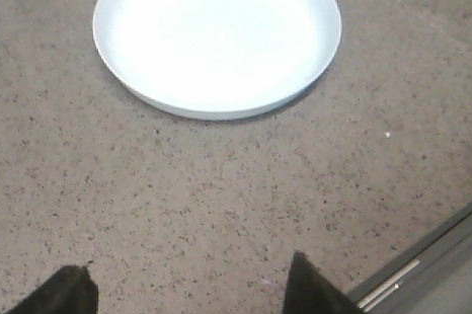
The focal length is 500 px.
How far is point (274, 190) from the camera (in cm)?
31.3
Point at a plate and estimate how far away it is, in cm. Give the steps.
Position in the image: (206, 43)
Endpoints: (95, 43), (338, 43)
Size in pixels = 338 - 95 = 243 px
Real size ~ 17.5 cm
Distance from the camera = focal length * real size / size in pixels = 500 * 17.5 / 243 = 36.0 cm
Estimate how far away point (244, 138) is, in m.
0.335
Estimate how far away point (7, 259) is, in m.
0.292
